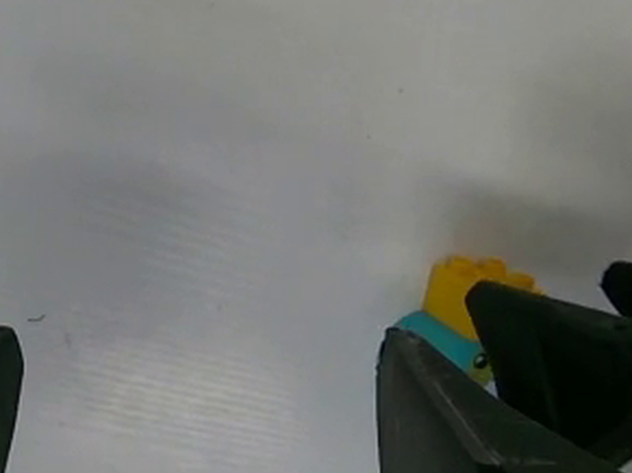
### Could you estimate how far pixel (607, 441) is from the camera? Use inches.
9.4 in.

### I want the depth gap: how far behind pixel (111, 24) is pixel (585, 196)? Use inches.
4.3 in.

### How far is pixel (607, 441) from pixel (111, 24)? Use inches.
7.3 in.

### From this vantage point, how far off is pixel (524, 235)? Use inches.
14.1 in.

